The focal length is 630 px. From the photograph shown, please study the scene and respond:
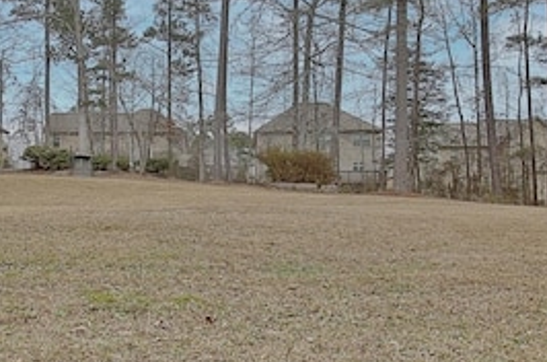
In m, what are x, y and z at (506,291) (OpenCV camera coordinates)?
(1.67, 0.82, 5.01)

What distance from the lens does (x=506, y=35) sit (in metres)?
26.1

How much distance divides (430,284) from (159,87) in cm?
2652

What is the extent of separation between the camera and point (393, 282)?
5.02 metres

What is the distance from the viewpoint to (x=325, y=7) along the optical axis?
24.5 m

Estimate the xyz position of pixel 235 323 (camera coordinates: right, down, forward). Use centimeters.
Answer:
(-24, 85, 374)

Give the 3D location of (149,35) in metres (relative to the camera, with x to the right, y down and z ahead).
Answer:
(-5.96, -6.85, 29.05)

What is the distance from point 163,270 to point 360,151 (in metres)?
37.4

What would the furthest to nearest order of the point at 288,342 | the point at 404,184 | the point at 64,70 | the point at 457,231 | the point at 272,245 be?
the point at 64,70 → the point at 404,184 → the point at 457,231 → the point at 272,245 → the point at 288,342

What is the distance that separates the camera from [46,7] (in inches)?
1065

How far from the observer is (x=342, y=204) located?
13424mm

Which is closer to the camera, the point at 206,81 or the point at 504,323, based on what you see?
the point at 504,323

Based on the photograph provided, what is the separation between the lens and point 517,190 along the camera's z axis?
24036mm

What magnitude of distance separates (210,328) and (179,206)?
23.8 feet

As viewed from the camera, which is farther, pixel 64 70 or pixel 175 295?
pixel 64 70

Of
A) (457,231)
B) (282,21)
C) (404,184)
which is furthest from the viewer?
(282,21)

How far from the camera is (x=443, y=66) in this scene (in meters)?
29.3

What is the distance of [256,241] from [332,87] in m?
20.4

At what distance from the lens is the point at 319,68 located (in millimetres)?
25455

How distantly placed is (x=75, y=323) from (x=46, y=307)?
36cm

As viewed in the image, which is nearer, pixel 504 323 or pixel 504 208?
pixel 504 323

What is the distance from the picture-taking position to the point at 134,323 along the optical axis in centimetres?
361

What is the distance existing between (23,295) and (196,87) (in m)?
26.9
